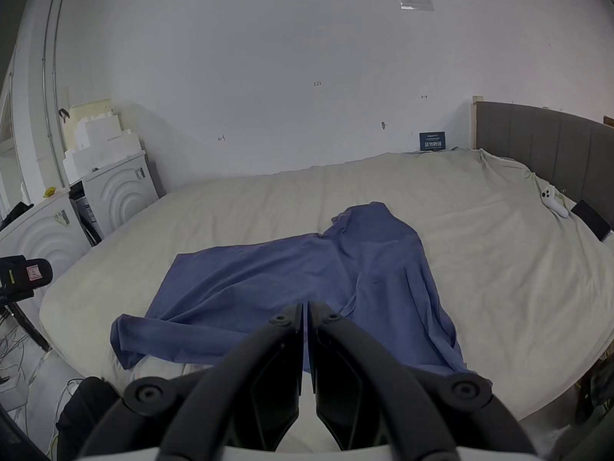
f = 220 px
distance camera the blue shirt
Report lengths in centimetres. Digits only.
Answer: 41.0
